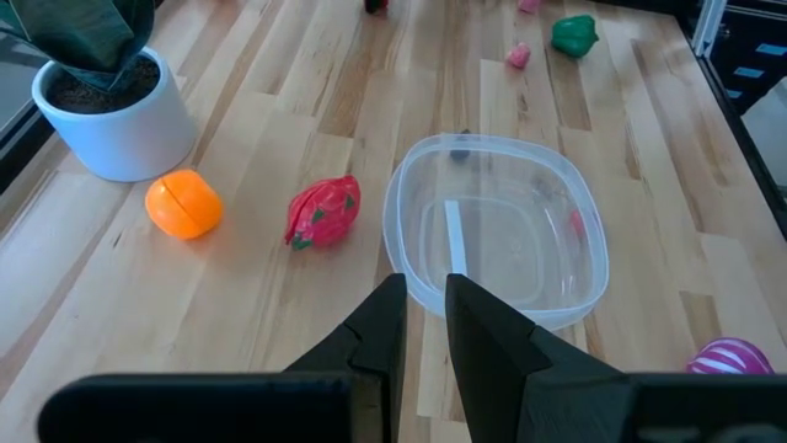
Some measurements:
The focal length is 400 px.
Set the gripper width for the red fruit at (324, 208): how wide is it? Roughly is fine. About 6 centimeters, judging by the image.
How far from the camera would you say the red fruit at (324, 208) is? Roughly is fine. Estimated at 30 centimeters.
